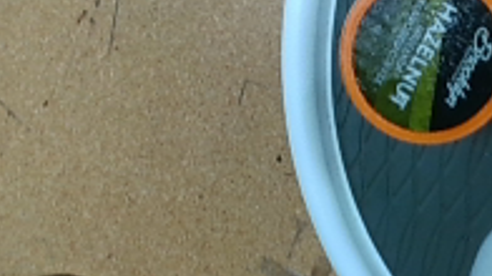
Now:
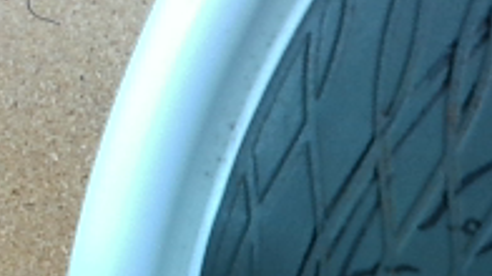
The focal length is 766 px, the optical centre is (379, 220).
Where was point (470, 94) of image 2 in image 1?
out of view
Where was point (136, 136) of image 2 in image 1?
out of view
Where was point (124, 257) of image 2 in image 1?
out of view
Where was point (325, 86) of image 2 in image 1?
out of view
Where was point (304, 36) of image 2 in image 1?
out of view
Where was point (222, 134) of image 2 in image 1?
out of view
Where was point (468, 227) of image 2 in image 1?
out of view
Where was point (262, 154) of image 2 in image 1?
out of view
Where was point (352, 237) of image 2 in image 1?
out of view
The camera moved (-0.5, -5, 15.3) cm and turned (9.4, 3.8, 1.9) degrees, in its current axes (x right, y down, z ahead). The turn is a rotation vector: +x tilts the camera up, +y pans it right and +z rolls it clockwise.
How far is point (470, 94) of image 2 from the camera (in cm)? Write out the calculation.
In image 1: out of view, so can't triangulate
Depth by eye ≈ 10.5 cm
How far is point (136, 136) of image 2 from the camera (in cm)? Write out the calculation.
In image 1: out of view, so can't triangulate
Depth by eye ≈ 10.0 cm
